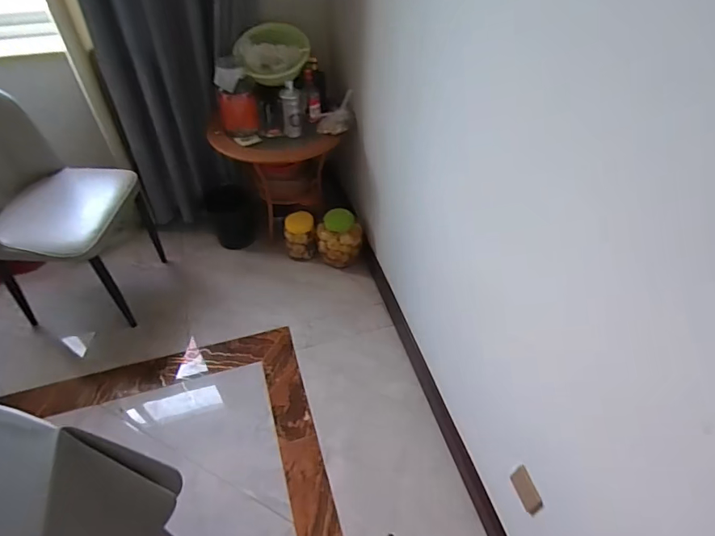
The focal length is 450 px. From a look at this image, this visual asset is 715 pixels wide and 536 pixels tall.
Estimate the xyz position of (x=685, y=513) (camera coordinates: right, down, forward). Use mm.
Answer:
(610, 457, 842)

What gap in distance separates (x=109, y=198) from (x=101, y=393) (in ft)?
2.282

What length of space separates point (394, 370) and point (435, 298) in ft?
1.023

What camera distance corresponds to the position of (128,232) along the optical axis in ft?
6.172

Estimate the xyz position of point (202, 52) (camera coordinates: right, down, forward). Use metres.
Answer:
(-0.582, -0.809, 1.703)

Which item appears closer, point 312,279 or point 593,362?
point 593,362

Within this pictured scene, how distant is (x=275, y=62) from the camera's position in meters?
1.689

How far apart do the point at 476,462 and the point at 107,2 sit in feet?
6.017

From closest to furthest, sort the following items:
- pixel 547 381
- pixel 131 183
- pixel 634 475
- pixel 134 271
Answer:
pixel 634 475, pixel 547 381, pixel 131 183, pixel 134 271

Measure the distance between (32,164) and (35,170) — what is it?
2.5 cm

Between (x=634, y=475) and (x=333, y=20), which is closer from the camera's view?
(x=634, y=475)

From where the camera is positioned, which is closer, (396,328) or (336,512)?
(336,512)

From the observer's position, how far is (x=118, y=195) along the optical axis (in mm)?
1620

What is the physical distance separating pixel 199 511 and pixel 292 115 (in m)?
1.356

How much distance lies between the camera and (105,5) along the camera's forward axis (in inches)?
58.05

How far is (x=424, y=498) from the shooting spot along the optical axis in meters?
1.326

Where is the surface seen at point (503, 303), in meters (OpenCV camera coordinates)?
(0.395, 0.097, 1.223)

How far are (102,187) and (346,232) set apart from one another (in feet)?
2.971

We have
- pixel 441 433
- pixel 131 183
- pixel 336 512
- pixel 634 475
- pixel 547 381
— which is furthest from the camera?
pixel 131 183

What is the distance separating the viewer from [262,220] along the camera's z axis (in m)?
2.163

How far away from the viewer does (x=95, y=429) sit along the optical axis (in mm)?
1540

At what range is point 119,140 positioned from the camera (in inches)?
69.59

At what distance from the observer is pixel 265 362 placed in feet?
5.421
